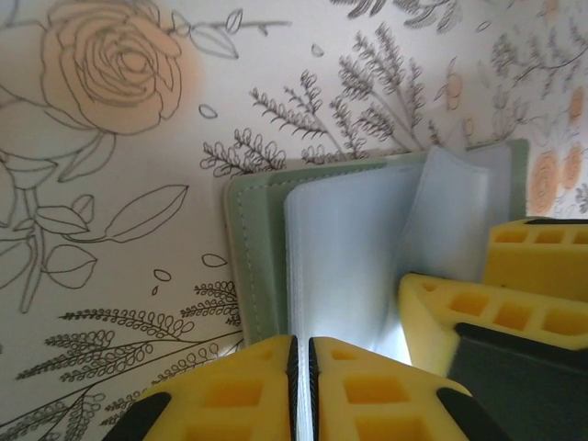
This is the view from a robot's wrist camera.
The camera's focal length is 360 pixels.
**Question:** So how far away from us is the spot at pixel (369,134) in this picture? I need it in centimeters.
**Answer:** 12cm

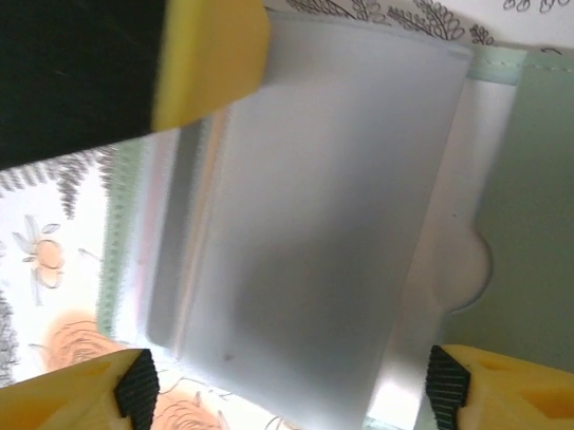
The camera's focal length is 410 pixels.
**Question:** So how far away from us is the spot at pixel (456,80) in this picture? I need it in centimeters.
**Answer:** 10cm

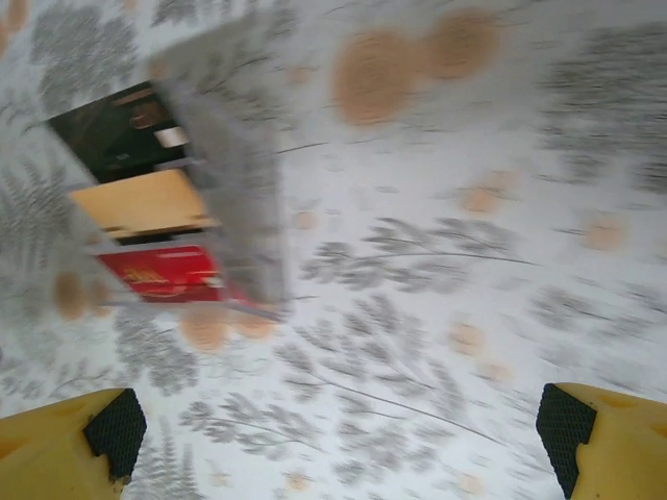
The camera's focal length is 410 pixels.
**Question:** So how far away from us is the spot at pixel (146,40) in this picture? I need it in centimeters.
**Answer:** 27cm

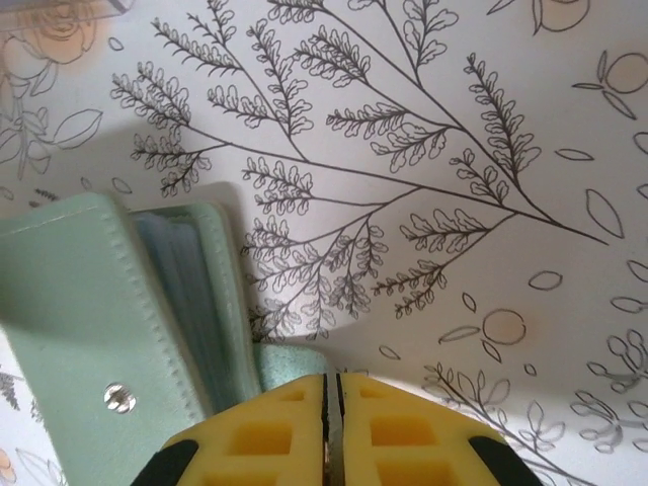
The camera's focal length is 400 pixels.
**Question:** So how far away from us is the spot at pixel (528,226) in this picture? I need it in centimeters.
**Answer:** 8cm

